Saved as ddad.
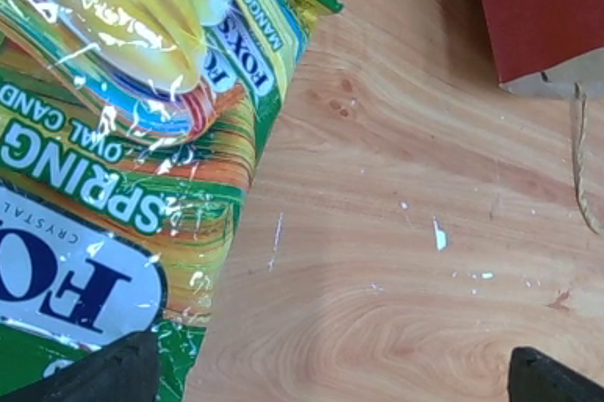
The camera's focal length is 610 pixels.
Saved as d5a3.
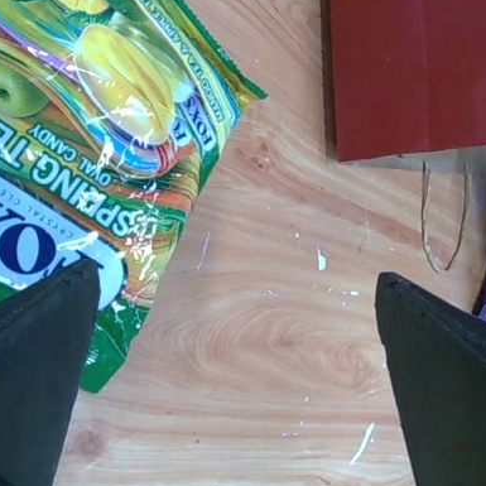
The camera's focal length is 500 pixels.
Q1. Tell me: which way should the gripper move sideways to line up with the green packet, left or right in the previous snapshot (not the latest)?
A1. left

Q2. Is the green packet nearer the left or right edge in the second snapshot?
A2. left

